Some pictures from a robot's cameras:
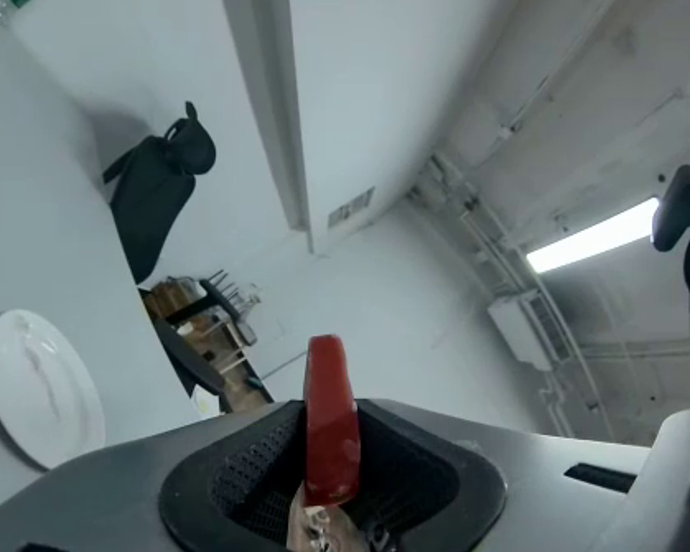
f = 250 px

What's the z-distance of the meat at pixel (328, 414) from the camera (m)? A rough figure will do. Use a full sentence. The scene depth at the meat at pixel (328, 414) is 0.1 m.
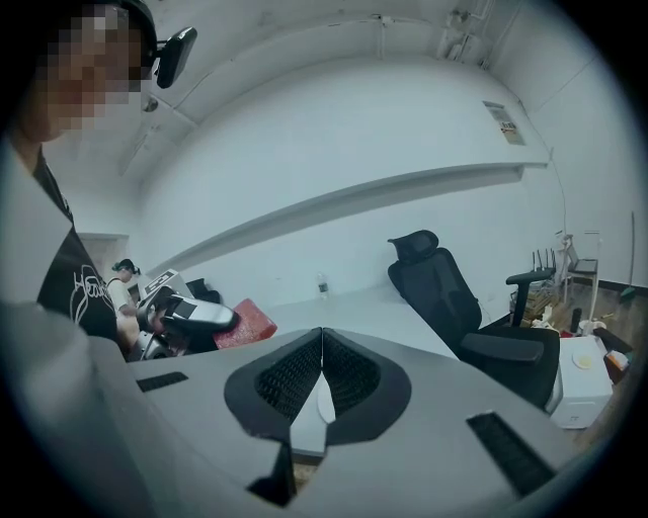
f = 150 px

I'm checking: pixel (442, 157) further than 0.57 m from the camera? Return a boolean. true
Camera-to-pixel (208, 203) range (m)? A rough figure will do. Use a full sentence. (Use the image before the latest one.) The range from the camera to pixel (208, 203) is 1.3 m.
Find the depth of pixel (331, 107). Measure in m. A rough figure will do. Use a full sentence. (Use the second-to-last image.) Seen from the camera, pixel (331, 107) lies at a depth of 1.1 m.
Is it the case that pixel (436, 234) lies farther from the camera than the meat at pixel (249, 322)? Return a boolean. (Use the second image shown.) true
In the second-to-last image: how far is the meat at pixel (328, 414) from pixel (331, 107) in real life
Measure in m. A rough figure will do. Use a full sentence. As the crow flies, pixel (331, 107) to the meat at pixel (328, 414) is 1.3 m.
